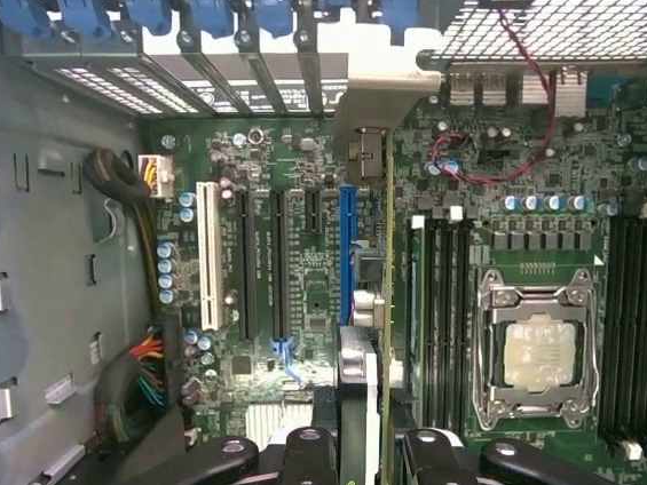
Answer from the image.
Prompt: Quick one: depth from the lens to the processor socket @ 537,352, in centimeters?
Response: Roughly 26.7 centimeters from the viewpoint.

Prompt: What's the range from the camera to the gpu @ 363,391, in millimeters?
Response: 122 millimeters or so.

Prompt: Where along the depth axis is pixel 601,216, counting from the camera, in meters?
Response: Roughly 0.267 meters.

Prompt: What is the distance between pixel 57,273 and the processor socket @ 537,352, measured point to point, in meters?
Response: Approximately 0.260 meters.

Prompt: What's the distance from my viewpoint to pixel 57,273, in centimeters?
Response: It's about 19.2 centimeters away.

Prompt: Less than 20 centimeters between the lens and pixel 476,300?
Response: Nope.

